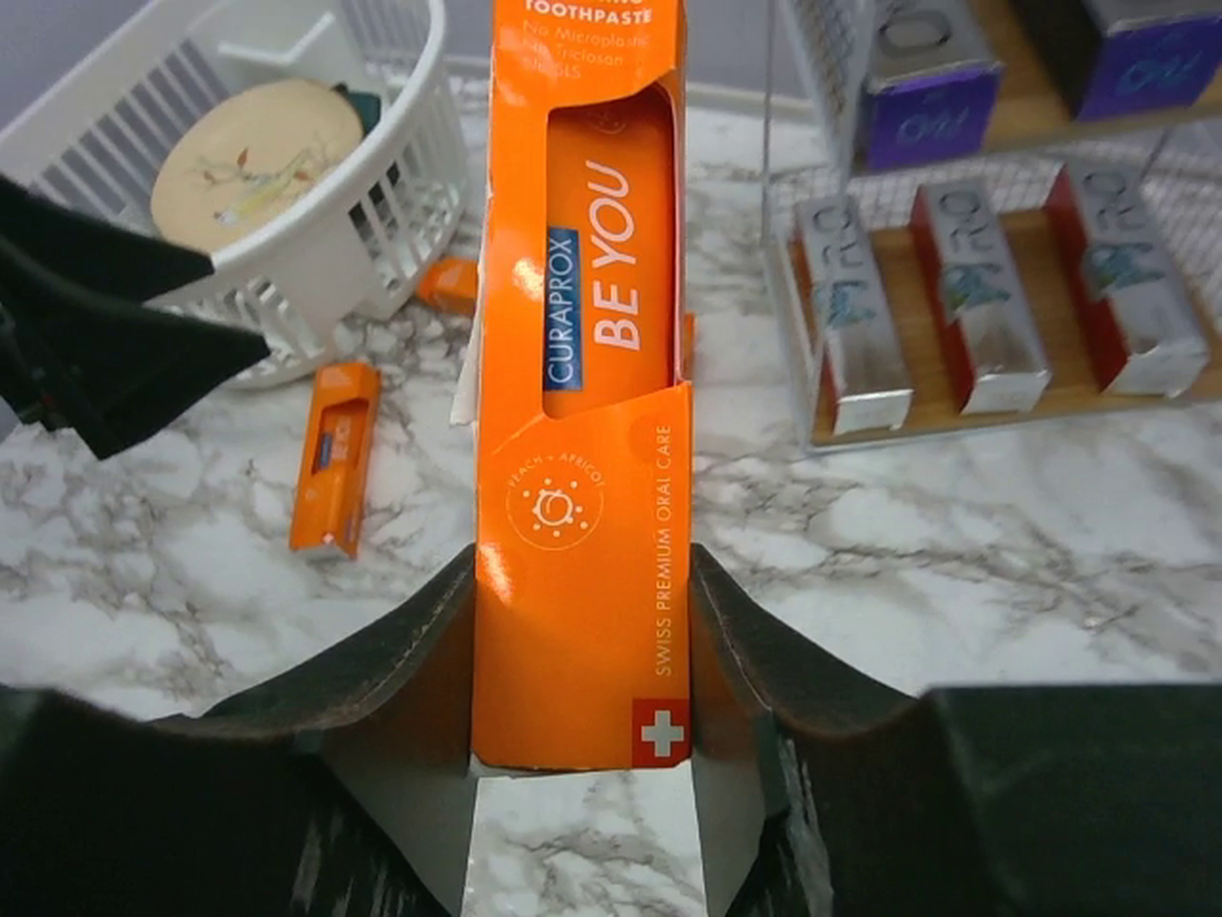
Input: Looking at the picture, what's the actual width of the orange box located at 329,511 (millimetres)?
Output: The true width of the orange box located at 329,511 is 45 mm.
Input: Give me the range from the camera to the orange box located at 329,511. (Unit: millimetres)
Output: The distance between the camera and the orange box located at 329,511 comes out to 527 mm.
